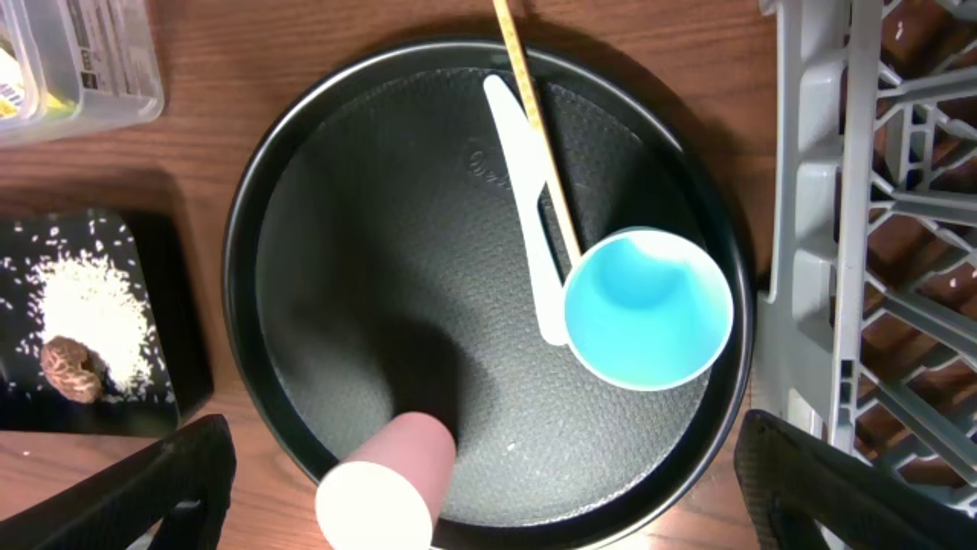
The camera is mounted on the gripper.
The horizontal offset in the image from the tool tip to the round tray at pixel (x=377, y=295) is 8 cm left.
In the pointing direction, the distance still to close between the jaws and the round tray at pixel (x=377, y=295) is 25 cm.
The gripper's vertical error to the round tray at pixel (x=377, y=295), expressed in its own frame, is 9 cm down.
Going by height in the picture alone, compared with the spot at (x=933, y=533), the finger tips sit higher.
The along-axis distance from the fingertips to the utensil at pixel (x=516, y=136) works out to 23 cm.
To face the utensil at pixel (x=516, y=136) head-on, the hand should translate 2 cm right and 2 cm up.
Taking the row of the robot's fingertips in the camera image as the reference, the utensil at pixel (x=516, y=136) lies above it.
